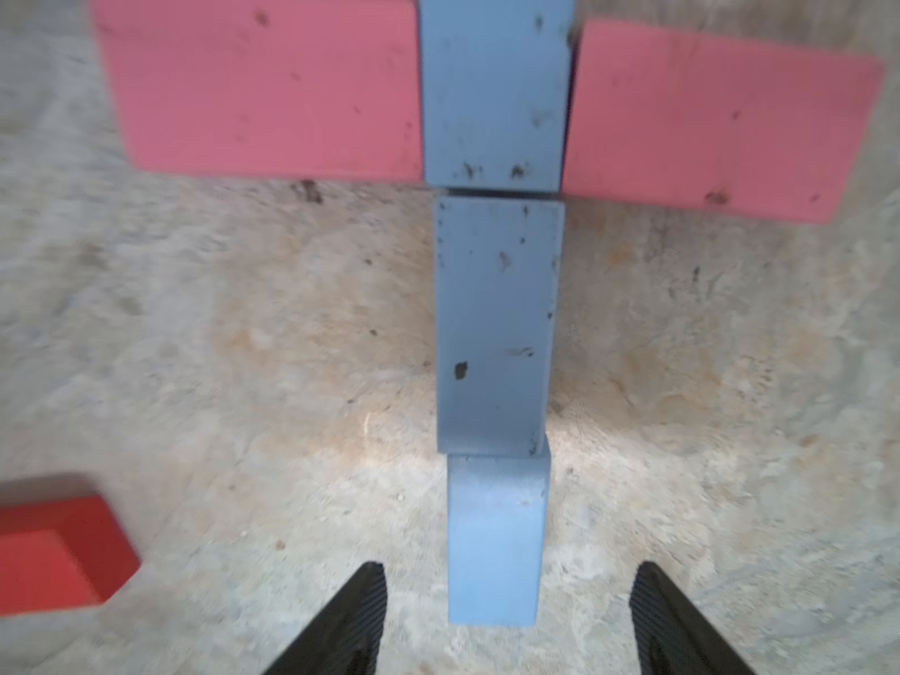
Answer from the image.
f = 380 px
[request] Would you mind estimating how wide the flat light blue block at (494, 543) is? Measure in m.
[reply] 0.028 m
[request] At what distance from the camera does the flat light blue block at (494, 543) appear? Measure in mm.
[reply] 114 mm
